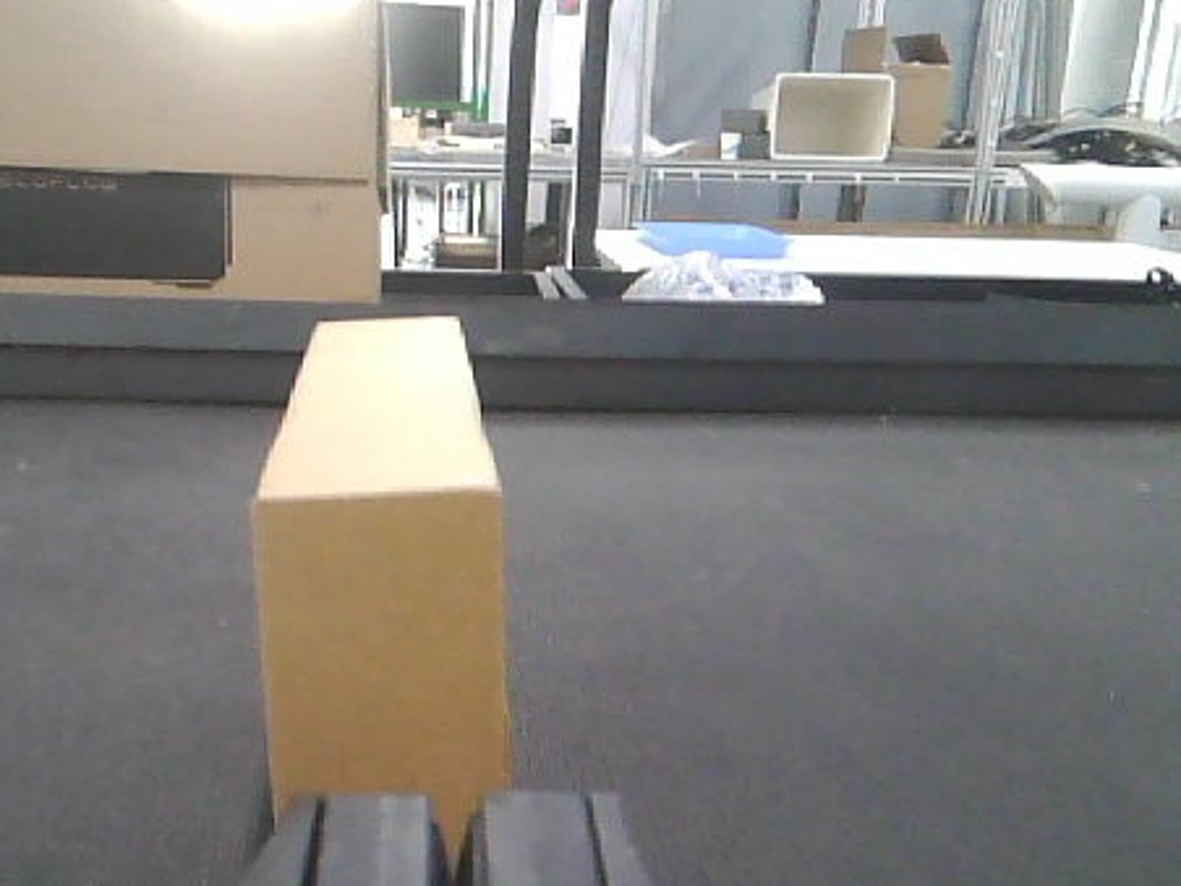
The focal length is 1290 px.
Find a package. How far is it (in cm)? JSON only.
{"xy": [385, 597], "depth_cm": 26.4}
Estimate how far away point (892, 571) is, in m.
0.667
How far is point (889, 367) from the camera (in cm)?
99.1
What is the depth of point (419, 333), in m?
0.459
